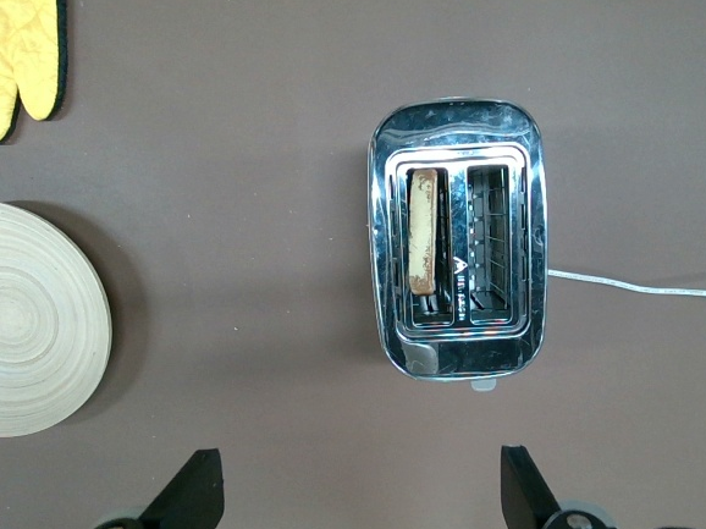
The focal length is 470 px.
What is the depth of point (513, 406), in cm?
61.5
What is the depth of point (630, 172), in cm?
56.9
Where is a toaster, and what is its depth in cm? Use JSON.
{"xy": [458, 343], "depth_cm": 42.1}
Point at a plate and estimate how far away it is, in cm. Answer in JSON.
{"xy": [43, 320], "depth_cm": 60.4}
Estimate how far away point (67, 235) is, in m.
0.60
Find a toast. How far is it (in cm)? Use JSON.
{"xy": [424, 233], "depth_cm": 37.5}
